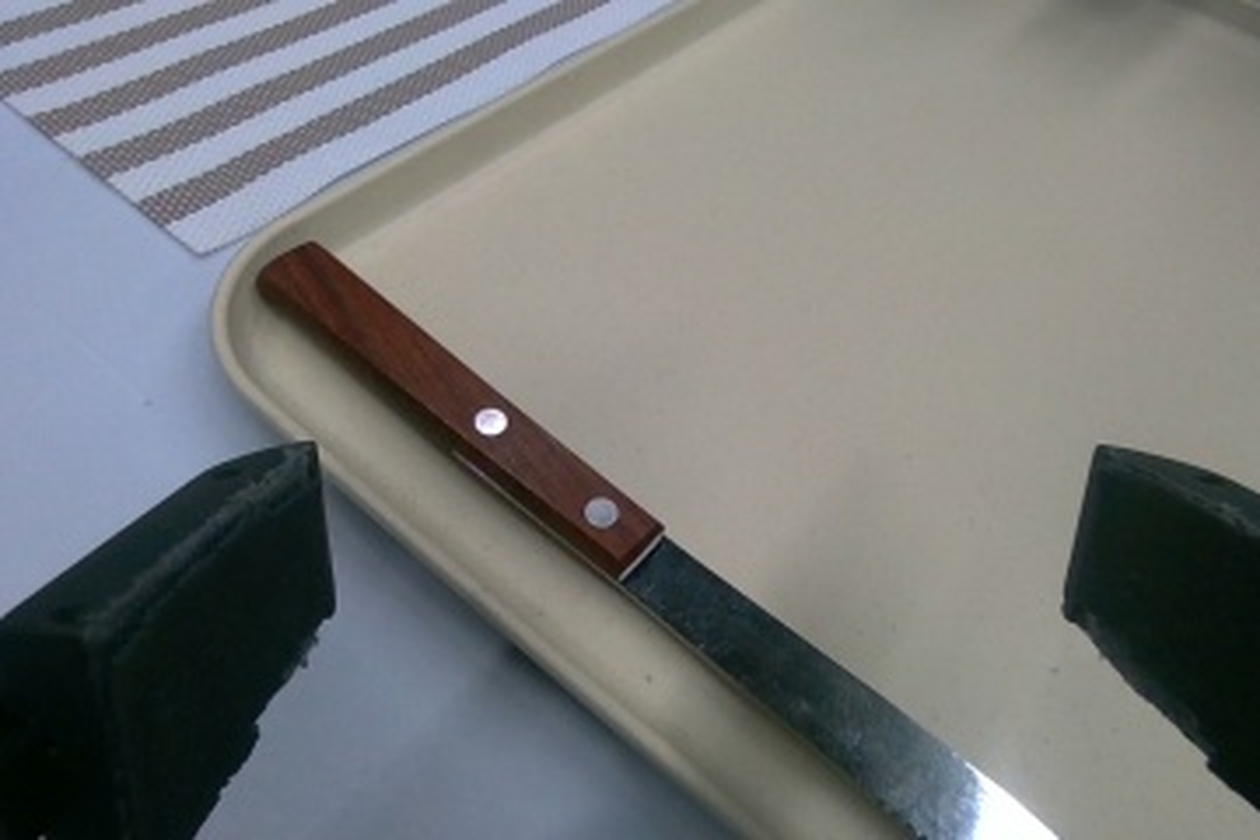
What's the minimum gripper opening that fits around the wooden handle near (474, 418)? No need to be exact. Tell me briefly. The wooden handle near (474, 418): about 13 mm.
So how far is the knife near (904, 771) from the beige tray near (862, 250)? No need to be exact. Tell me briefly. That's roughly 131 mm.
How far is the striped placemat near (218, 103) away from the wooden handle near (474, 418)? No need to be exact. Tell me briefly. Around 135 mm.
